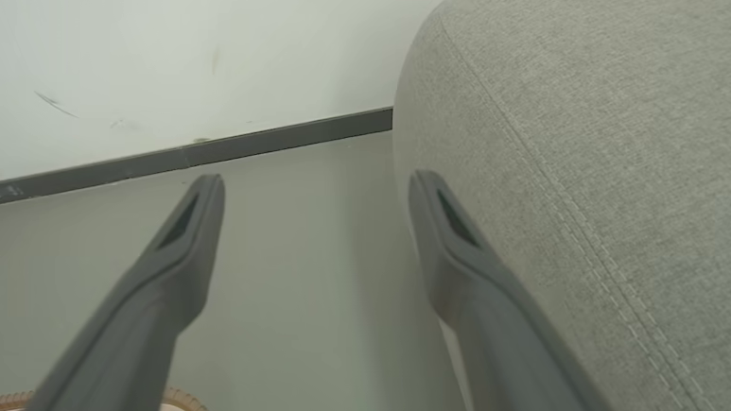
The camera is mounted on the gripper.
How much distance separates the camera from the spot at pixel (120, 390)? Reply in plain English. From the viewpoint of this photo, the spot at pixel (120, 390) is 0.062 m away.
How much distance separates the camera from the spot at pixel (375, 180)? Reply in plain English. From the viewpoint of this photo, the spot at pixel (375, 180) is 0.713 m away.
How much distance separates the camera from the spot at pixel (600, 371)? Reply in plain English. From the viewpoint of this photo, the spot at pixel (600, 371) is 0.204 m away.
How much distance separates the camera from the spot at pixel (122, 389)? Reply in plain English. From the viewpoint of this photo, the spot at pixel (122, 389) is 0.062 m away.
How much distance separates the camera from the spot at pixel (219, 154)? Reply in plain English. From the viewpoint of this photo, the spot at pixel (219, 154) is 0.751 m away.
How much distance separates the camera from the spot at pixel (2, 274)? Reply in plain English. From the viewpoint of this photo, the spot at pixel (2, 274) is 0.632 m away.
